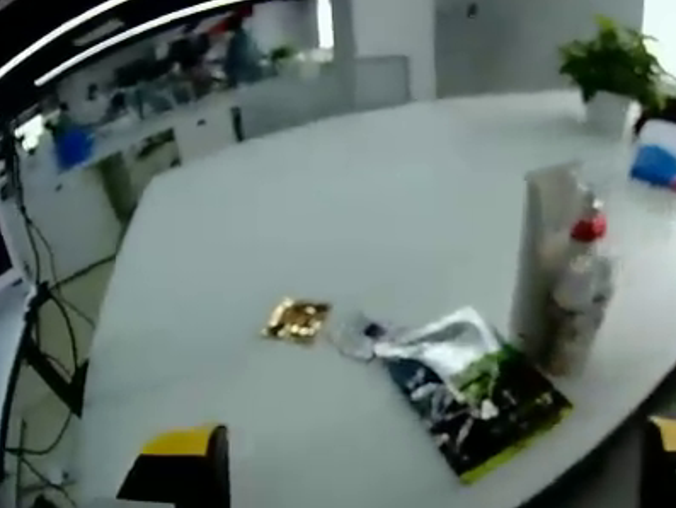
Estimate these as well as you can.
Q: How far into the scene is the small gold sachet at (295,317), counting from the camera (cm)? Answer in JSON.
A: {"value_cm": 40.7}
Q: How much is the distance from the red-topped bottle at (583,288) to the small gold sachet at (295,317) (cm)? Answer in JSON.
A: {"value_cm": 29.8}
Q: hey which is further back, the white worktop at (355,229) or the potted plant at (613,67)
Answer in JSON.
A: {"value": "potted plant"}
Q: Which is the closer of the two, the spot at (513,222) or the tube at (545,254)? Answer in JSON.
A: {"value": "tube at (545,254)"}
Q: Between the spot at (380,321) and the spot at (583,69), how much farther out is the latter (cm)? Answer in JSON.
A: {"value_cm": 39.4}
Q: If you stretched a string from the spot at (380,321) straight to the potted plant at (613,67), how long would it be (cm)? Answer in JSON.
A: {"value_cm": 95.3}
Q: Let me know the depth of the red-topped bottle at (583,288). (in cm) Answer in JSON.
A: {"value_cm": 21.6}
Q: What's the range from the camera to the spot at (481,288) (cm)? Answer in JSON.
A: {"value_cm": 38.3}
